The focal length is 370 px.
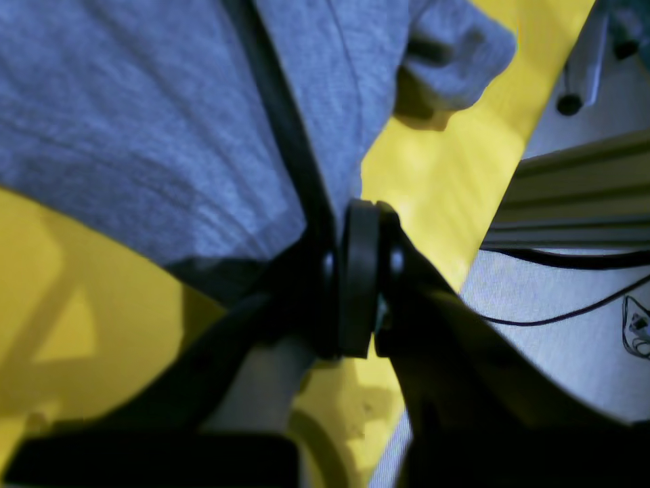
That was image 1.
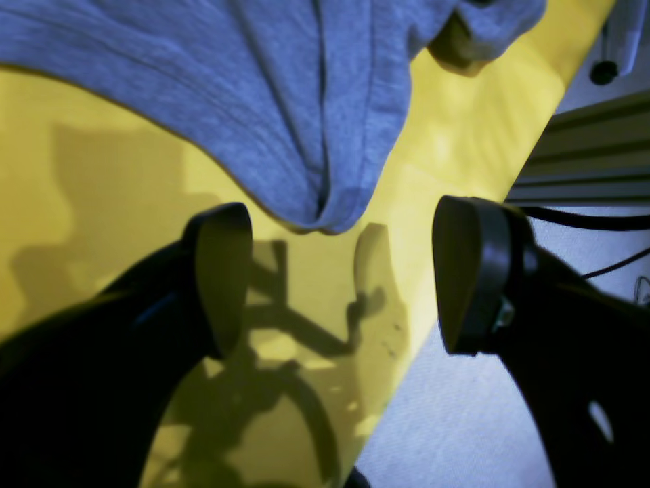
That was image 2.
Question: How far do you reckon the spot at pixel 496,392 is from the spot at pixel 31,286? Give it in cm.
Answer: 108.5cm

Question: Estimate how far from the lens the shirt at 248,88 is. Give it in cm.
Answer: 15.8cm

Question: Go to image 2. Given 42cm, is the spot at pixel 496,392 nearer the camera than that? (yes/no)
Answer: no

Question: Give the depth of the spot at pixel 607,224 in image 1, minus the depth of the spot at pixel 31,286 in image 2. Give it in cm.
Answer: 7.3cm

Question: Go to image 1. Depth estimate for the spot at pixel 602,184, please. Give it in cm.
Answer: 22.4cm

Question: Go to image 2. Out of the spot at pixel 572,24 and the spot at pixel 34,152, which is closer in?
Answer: the spot at pixel 34,152

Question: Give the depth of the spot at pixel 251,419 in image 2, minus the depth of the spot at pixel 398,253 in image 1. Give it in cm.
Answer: 8.4cm

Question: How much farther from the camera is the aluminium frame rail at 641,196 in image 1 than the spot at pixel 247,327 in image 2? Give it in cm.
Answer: 2.9cm

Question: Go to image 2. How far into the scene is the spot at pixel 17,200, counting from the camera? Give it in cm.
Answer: 14.3cm

